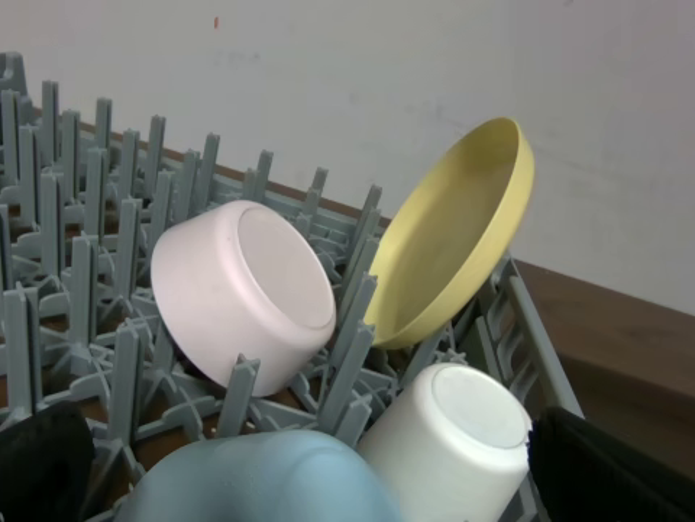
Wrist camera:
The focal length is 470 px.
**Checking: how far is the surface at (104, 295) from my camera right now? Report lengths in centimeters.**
Looks like 31.7 centimeters.

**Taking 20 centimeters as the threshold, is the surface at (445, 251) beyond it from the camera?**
Yes

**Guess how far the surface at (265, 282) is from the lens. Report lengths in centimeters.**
Roughly 24.6 centimeters.

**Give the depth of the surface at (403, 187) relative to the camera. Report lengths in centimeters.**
Roughly 61.7 centimeters.

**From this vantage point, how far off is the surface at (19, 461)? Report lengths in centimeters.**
I'd say 7.0 centimeters.

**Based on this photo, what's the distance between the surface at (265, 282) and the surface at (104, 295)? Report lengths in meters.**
~0.146 meters

